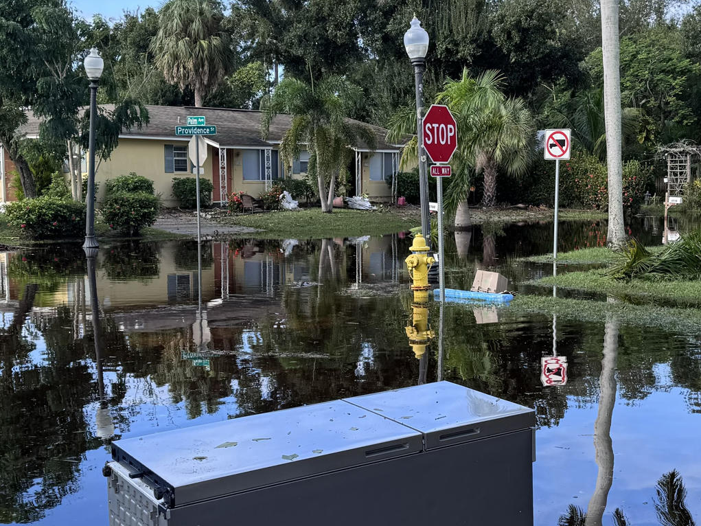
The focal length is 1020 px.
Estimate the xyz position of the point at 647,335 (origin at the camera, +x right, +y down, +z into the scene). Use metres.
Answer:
(3.59, 0.87, 12.19)

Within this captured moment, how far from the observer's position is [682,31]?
6422 cm

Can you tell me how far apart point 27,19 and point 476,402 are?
29.4m

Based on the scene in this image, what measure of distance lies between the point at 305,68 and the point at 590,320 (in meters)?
44.3

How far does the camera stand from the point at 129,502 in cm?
459

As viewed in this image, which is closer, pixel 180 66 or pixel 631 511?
pixel 631 511

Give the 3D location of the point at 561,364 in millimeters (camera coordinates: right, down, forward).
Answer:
(2171, 1040, 10391)

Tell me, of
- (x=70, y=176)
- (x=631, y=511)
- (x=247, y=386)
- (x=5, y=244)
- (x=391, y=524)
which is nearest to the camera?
(x=391, y=524)

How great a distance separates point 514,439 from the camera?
5.02 metres

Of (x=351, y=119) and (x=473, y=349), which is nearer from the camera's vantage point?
(x=473, y=349)

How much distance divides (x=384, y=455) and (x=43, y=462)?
3529 mm

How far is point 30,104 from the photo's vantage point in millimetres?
32211

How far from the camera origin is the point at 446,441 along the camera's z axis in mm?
4821

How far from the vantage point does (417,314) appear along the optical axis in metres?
14.3

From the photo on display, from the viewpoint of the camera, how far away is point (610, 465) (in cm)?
687

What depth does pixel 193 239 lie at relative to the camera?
3102 centimetres

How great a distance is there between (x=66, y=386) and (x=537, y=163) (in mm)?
39224

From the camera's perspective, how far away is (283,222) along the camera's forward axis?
117 ft

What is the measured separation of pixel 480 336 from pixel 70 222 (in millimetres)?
20137

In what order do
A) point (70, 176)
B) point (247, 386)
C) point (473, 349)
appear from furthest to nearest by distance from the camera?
point (70, 176) → point (473, 349) → point (247, 386)

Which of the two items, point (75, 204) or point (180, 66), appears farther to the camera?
point (180, 66)

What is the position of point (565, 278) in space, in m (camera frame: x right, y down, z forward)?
(3.77, 0.27, 17.78)

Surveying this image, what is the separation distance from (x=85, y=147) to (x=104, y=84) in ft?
10.2
